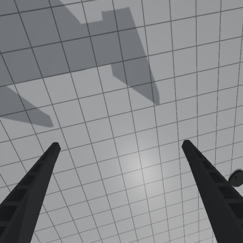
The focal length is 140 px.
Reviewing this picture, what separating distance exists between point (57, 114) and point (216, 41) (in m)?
0.169

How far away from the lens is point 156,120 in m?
0.157

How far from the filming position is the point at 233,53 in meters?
0.149

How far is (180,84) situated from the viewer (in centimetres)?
15.0

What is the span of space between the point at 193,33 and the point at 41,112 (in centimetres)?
16.0

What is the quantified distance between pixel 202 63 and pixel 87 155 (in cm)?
15.3

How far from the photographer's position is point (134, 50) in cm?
13.1

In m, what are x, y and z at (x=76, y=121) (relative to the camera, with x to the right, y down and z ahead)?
(-0.045, 0.000, 0.142)

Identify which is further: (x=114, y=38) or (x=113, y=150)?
(x=113, y=150)

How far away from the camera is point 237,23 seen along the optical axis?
141mm

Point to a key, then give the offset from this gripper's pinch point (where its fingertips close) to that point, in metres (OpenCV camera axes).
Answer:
(239, 179), offset (0.165, 0.061, 0.078)

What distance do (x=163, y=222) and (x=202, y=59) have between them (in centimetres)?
21.9

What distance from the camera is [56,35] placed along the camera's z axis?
11.7 cm

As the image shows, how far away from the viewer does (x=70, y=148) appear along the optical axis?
15.0 cm

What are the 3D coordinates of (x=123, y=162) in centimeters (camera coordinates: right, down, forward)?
(0.1, 4.7, 16.6)

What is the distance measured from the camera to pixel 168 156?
0.175 m

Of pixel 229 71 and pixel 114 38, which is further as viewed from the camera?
pixel 229 71

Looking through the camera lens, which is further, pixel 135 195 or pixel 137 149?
pixel 135 195
